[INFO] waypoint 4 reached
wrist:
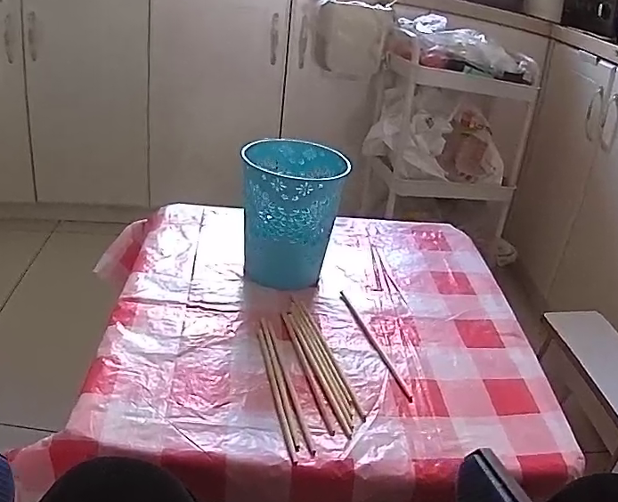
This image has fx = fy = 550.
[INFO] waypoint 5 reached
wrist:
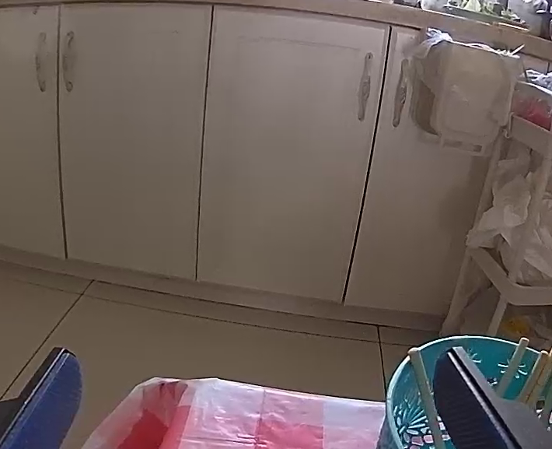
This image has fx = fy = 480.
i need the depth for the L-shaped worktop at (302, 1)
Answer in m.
0.91
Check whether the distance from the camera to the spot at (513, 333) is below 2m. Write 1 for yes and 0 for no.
1
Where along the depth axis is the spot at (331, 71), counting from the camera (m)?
0.96
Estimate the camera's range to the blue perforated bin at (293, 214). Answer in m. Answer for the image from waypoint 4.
0.63
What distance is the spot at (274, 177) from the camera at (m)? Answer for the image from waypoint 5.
1.07
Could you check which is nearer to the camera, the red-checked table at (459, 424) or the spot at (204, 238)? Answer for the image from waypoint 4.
red-checked table at (459, 424)
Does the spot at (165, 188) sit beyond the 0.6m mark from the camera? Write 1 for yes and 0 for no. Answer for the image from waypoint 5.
1
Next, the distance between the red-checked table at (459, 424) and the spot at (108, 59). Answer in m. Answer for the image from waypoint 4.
1.32
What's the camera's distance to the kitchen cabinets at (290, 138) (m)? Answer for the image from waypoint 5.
1.03
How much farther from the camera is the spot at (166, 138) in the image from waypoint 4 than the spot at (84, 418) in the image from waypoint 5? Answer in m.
0.68
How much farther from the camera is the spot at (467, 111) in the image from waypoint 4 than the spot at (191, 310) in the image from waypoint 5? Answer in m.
0.22
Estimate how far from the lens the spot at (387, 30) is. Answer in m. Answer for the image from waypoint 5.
0.91
